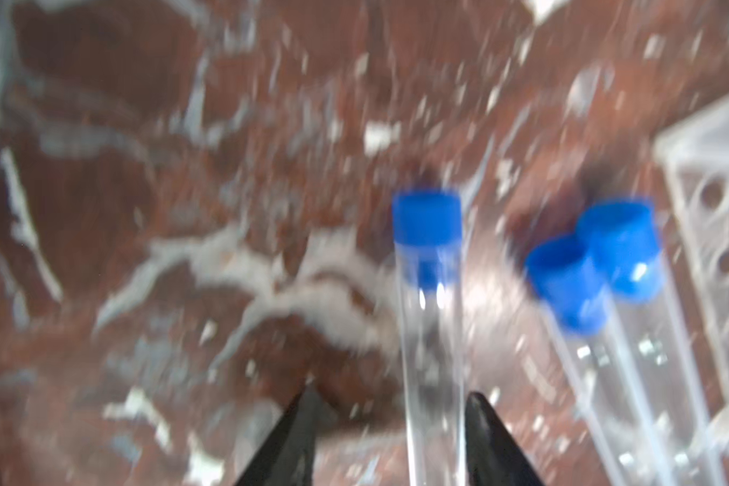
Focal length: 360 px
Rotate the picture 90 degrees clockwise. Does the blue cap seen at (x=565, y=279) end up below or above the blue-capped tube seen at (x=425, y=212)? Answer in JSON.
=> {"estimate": "below"}
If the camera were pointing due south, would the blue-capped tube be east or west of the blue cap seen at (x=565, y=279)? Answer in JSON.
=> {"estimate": "east"}
